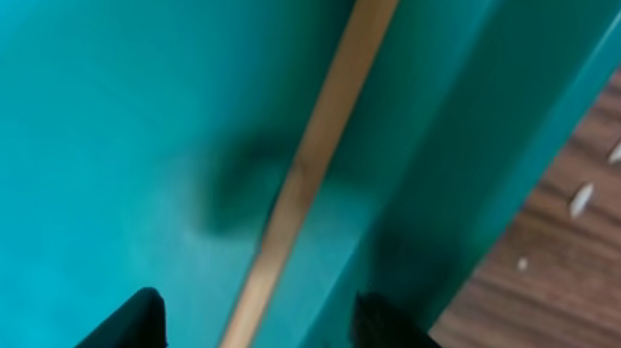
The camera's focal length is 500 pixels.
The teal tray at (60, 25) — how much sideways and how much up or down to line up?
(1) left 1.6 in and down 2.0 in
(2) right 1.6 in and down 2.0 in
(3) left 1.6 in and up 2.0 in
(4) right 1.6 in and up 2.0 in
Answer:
3
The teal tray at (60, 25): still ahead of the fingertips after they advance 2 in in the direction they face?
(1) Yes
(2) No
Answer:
2
